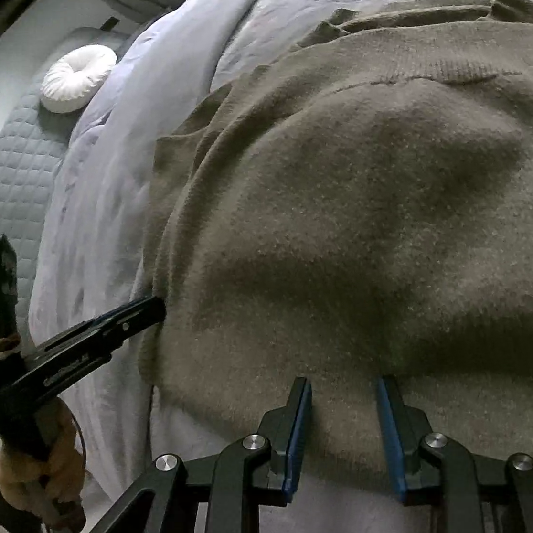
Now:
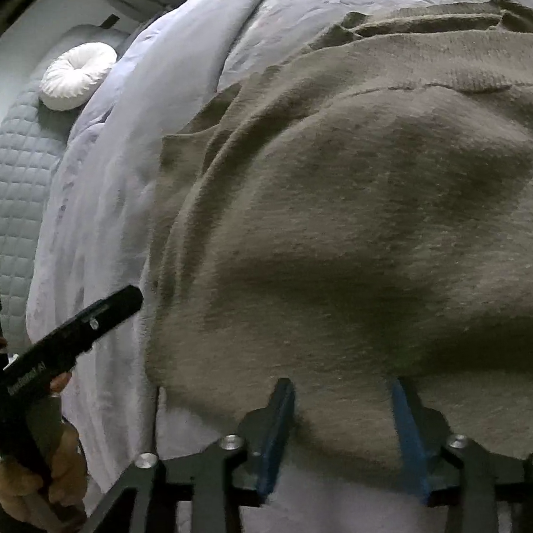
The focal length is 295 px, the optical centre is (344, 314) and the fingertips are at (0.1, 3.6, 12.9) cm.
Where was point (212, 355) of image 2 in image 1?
[202, 355]
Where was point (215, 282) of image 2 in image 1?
[203, 283]
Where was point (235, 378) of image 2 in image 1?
[225, 379]
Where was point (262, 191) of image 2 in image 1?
[248, 192]
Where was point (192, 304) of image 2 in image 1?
[183, 305]
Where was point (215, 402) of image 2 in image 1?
[205, 402]
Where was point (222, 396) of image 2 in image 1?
[212, 396]
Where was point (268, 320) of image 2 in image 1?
[255, 321]
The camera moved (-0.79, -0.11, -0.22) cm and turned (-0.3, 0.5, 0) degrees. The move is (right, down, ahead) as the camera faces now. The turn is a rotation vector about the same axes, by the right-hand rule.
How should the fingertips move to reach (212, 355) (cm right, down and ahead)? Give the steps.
Match in image 1: (202, 355)
Lens distortion: too large to triangulate
Depth by eye ≈ 14.9 cm
Right of the camera ≈ -7.2 cm
Down from the camera ≈ 2.3 cm
From the fingertips = (right, down, depth) - fingertips = (-7.2, 2.3, 14.9) - (0.1, 3.6, 12.9) = (-7.3, -1.3, 2.0) cm
Between the fingers? no
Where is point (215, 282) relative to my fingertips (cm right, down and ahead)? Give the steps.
Match in image 1: (203, 283)
Lens distortion: too large to triangulate
Depth by eye ≈ 14.9 cm
Right of the camera ≈ -7.0 cm
Down from the camera ≈ -1.7 cm
From the fingertips = (right, down, depth) - fingertips = (-7.0, -1.7, 14.9) - (0.1, 3.6, 12.9) = (-7.1, -5.3, 2.0) cm
Between the fingers? no
